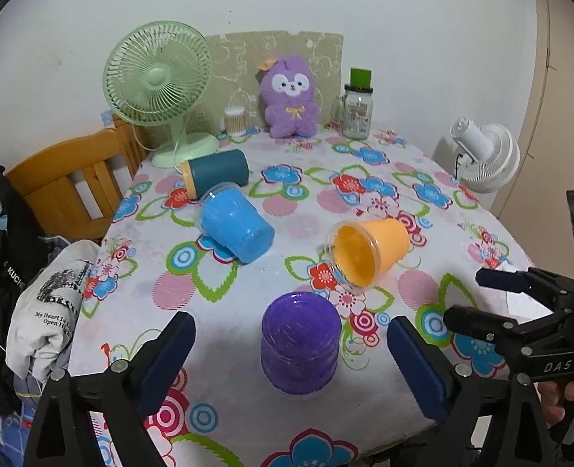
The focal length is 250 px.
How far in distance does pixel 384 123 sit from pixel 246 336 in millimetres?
778

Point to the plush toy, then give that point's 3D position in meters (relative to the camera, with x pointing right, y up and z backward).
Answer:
[291,98], at (0.011, 0.326, -0.537)

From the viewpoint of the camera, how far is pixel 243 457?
5.48 inches

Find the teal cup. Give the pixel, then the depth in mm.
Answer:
(216, 171), 385 mm

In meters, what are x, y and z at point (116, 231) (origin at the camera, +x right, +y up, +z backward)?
(-0.289, 0.007, -0.351)

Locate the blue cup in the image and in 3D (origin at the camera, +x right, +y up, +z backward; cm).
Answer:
(237, 226), at (-5.5, 0.8, -27.3)

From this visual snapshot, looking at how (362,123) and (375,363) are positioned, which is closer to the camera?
(375,363)

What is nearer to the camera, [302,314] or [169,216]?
[302,314]

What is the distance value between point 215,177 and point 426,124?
793mm

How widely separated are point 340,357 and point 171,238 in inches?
10.80

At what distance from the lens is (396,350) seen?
99mm

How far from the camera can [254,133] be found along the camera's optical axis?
635mm

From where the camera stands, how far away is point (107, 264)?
0.967 ft

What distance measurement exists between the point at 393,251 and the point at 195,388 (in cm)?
24.0

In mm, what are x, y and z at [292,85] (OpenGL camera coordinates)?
(14, 360, -531)

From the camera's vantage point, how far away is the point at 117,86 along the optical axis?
322mm

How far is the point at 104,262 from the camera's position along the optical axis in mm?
297

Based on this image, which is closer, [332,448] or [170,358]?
[170,358]

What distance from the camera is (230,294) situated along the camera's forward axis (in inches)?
10.43

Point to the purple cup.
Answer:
(301, 343)

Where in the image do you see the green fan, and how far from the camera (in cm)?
(158, 80), 33.7 cm

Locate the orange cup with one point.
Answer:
(370, 252)

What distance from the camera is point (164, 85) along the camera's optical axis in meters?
0.353
